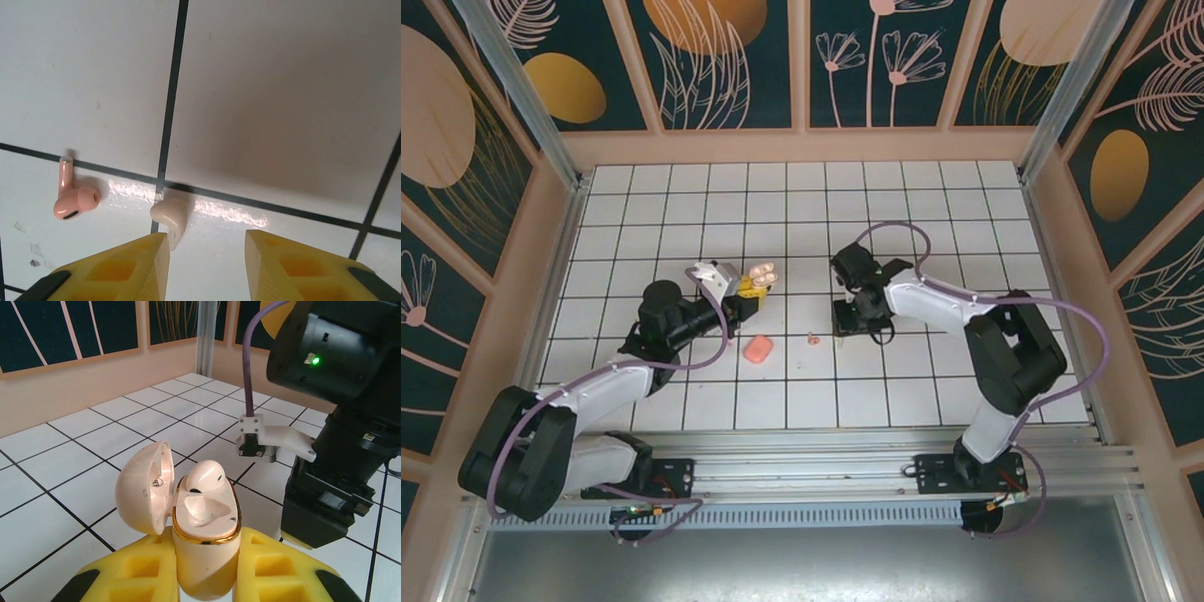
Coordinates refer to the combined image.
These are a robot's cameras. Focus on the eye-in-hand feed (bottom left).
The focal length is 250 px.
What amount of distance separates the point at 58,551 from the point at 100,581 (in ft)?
0.90

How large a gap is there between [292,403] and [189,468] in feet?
1.54

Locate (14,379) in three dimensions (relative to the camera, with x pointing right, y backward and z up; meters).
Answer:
(-0.333, -0.443, 0.132)

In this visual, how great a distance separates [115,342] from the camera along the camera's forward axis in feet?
1.89

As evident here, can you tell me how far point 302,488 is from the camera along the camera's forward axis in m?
0.22

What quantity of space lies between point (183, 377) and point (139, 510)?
0.78 m

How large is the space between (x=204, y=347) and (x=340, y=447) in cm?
71.6

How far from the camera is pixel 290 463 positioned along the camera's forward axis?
451 millimetres

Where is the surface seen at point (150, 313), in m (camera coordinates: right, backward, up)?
(-0.124, -0.625, 0.355)

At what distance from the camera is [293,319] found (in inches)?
6.99

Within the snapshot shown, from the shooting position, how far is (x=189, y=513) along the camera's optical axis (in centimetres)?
7.9

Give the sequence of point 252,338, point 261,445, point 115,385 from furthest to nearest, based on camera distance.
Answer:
point 252,338, point 115,385, point 261,445

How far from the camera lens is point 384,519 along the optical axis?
1.152ft

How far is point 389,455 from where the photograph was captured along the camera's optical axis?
20.0 cm

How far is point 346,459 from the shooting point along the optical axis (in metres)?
0.21

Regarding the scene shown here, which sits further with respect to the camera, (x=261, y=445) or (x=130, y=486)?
(x=261, y=445)

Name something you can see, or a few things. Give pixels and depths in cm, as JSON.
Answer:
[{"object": "pale pink charging case", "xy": [205, 521], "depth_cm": 8.0}]

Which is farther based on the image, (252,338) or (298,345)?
(252,338)
